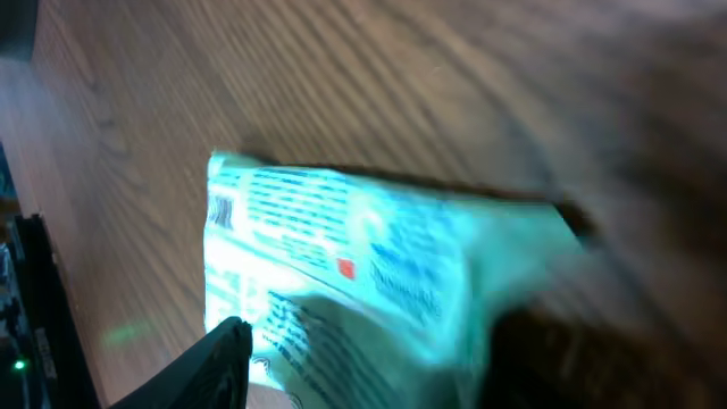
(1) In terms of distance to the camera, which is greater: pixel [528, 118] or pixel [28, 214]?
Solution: Pixel [28, 214] is deeper.
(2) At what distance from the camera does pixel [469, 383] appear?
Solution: Its depth is about 8.0 cm.
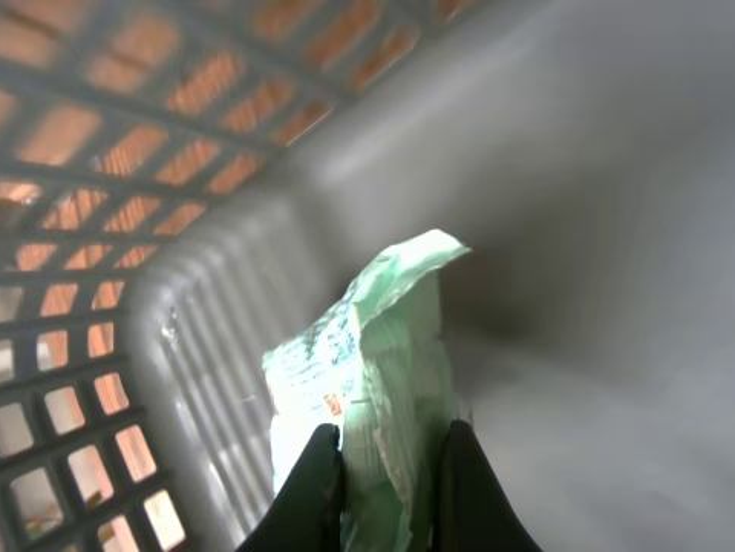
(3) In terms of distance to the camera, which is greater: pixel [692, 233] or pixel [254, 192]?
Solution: Pixel [254, 192] is deeper.
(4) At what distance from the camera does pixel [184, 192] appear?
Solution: Its depth is about 19.4 cm.
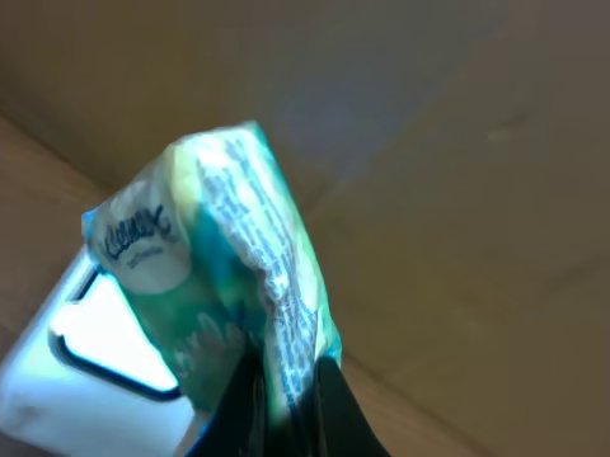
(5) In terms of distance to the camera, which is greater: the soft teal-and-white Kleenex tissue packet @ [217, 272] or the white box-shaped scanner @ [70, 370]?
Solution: The white box-shaped scanner is deeper.
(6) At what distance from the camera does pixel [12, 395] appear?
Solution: Its depth is about 18.6 cm.
